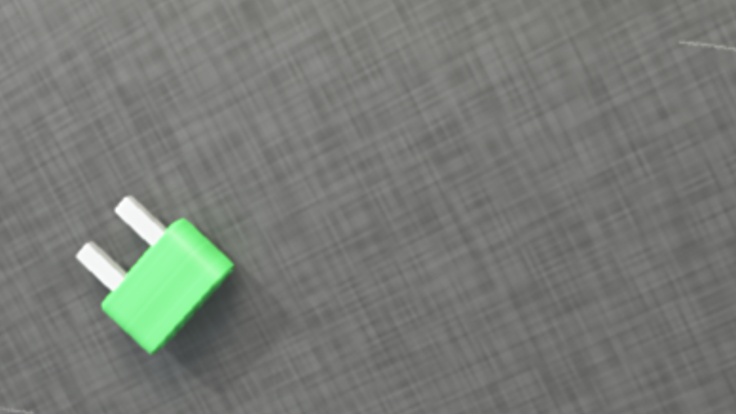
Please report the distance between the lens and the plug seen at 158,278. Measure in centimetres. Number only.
28.4
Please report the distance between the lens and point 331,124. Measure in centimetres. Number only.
28.3
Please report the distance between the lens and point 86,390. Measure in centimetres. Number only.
31.3
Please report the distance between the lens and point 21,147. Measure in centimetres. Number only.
30.2
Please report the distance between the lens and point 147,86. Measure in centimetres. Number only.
29.1
